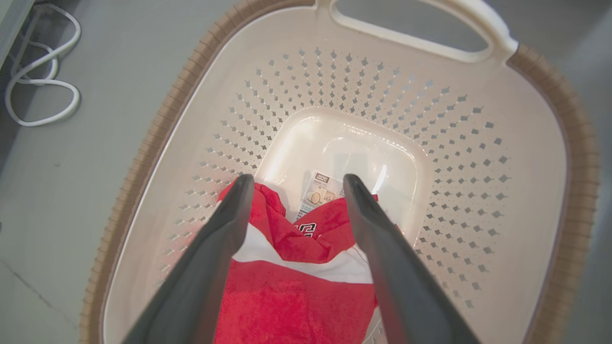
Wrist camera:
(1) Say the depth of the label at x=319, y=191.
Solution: 0.278m.
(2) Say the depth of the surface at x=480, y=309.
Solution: 0.135m.
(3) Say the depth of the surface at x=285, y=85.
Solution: 0.231m.
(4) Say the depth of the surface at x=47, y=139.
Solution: 0.353m.
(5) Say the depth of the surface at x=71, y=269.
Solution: 0.318m.
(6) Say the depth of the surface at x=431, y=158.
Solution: 0.229m.
